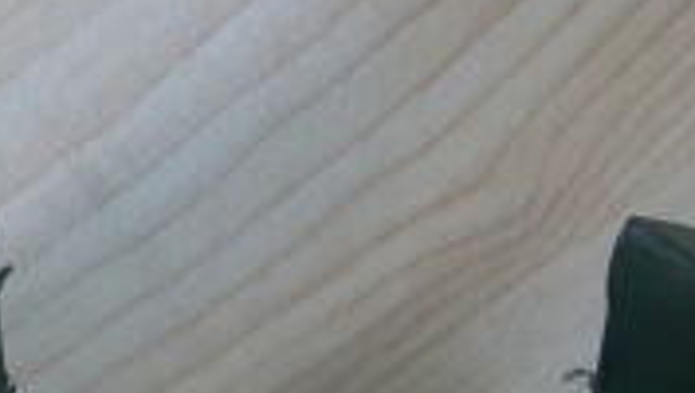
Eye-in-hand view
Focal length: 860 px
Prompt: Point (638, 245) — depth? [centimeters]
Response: I'd estimate 10.2 cm.

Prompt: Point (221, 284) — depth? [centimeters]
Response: I'd estimate 14.4 cm.

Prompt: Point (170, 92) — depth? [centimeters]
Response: I'd estimate 15.4 cm.

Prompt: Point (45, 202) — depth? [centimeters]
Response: I'd estimate 14.7 cm.

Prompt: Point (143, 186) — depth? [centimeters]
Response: I'd estimate 14.8 cm.

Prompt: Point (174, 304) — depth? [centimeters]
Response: I'd estimate 14.3 cm.

